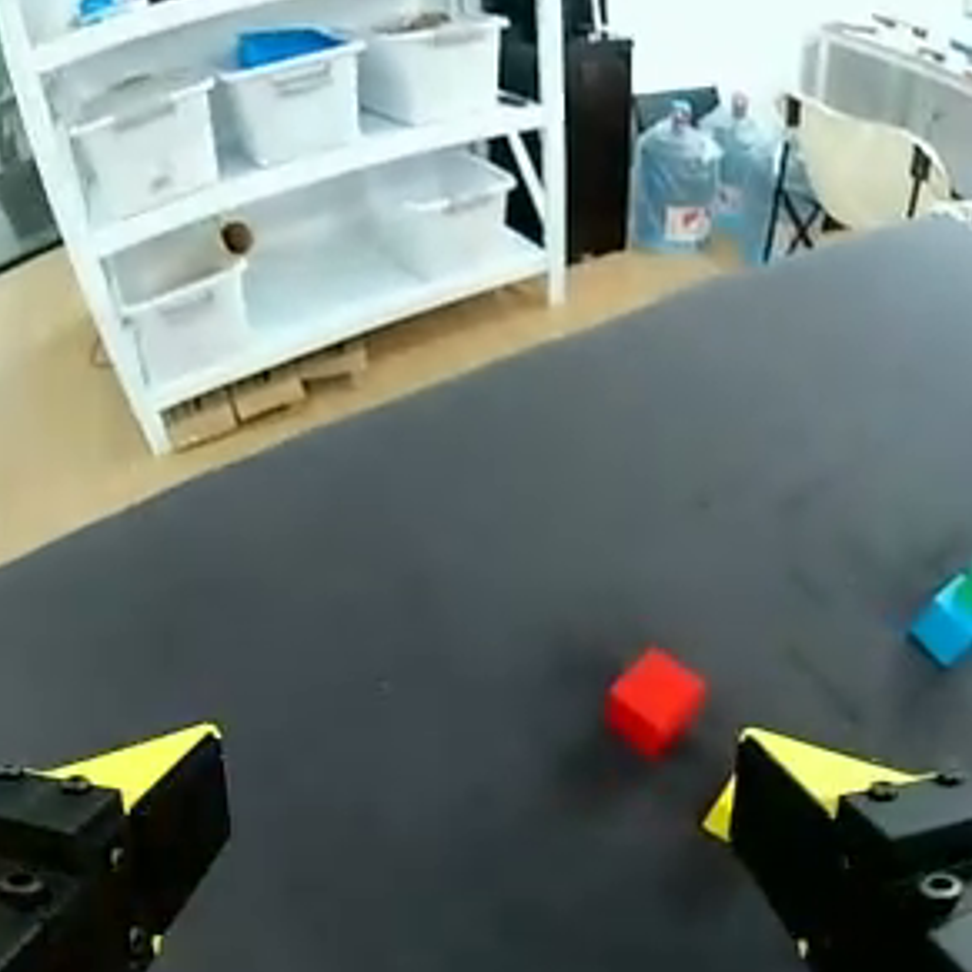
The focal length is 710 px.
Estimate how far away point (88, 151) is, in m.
1.06
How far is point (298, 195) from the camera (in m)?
1.77
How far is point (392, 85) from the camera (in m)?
1.34
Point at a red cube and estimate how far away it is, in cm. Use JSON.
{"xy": [656, 699], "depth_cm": 27.5}
